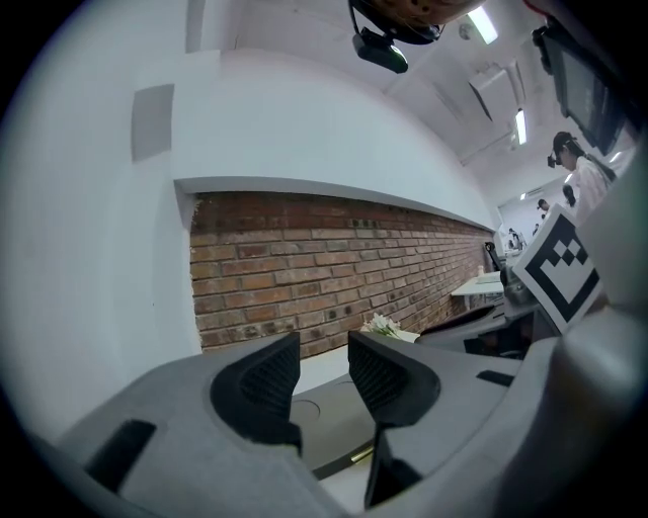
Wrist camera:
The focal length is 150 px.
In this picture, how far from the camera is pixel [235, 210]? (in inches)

21

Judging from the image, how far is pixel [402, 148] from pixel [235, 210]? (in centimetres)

124

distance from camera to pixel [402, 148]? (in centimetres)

96

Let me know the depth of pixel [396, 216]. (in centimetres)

95

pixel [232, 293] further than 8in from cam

yes

